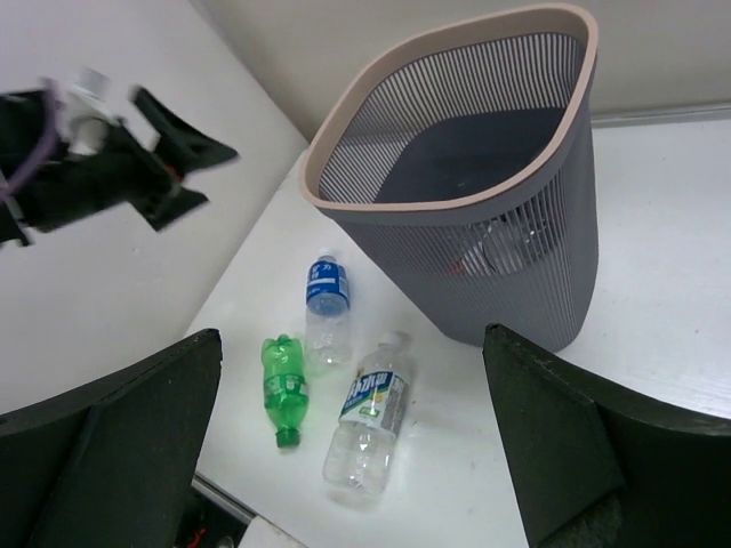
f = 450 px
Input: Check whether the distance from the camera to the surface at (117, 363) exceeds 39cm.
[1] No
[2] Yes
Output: 2
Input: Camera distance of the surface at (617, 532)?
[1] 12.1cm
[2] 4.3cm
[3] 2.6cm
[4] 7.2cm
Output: 4
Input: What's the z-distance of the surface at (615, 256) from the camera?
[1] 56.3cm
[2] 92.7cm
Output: 1
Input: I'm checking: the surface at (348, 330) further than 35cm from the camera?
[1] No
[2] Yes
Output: 2
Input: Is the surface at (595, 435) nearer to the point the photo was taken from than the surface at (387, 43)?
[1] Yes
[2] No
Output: 1
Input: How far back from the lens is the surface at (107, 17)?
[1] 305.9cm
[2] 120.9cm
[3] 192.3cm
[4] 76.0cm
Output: 4
